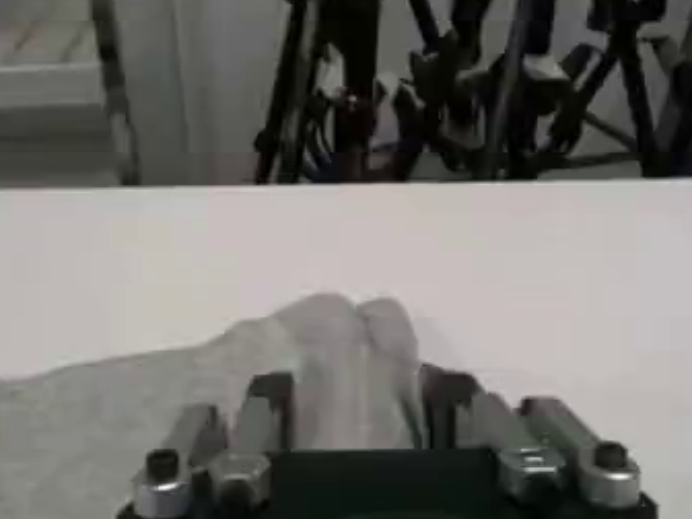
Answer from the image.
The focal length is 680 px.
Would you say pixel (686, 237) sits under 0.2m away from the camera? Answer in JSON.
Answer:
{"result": false}
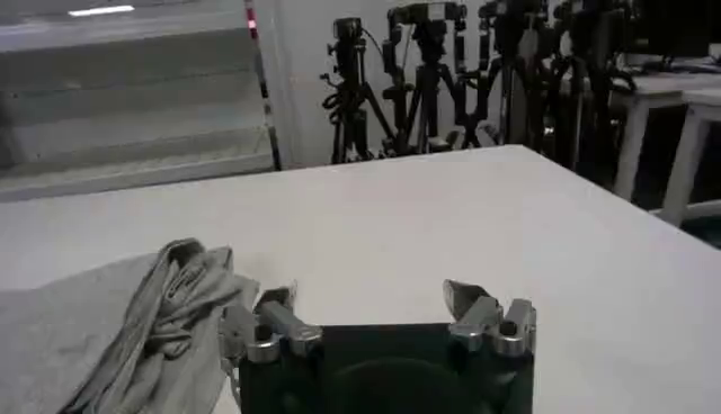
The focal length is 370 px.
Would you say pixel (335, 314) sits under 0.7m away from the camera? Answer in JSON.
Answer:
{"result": true}
